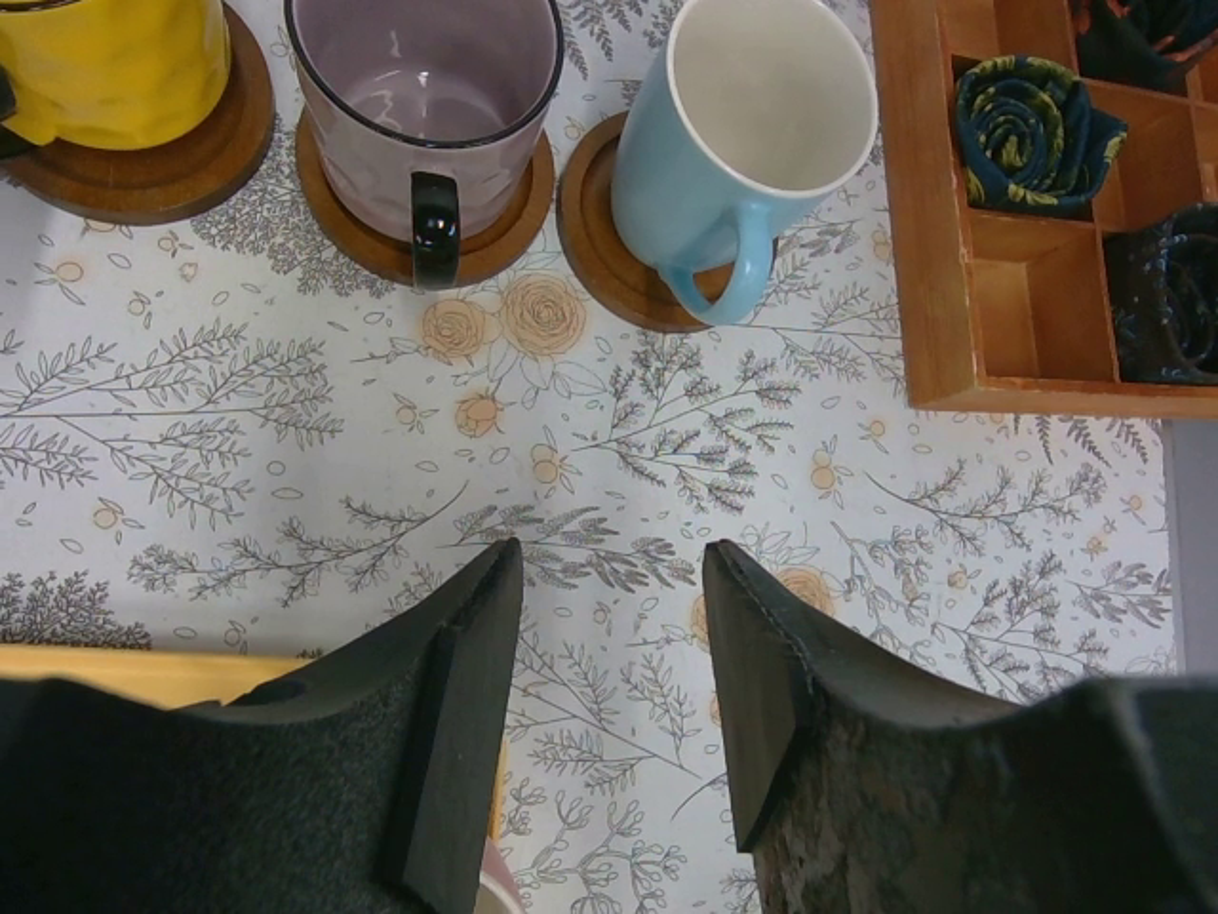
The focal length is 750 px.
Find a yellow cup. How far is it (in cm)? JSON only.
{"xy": [107, 75], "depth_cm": 22.3}
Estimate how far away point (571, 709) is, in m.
0.32
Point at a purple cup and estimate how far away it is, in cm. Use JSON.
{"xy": [429, 94], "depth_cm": 32.1}
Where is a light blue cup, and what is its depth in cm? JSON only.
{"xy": [754, 115], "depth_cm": 31.3}
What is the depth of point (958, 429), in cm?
39.6
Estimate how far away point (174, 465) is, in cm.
28.6
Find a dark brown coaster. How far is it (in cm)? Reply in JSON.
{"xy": [172, 181], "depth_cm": 29.0}
